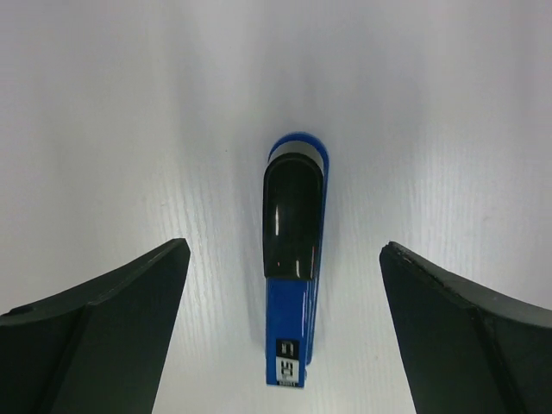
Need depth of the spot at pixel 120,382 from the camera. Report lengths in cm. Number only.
9.1
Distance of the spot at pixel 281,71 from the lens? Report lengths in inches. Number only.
7.8
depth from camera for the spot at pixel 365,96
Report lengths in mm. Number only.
196
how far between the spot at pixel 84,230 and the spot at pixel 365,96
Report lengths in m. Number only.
0.203
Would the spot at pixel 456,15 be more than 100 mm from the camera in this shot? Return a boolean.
True
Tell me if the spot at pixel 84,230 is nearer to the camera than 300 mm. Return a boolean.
True
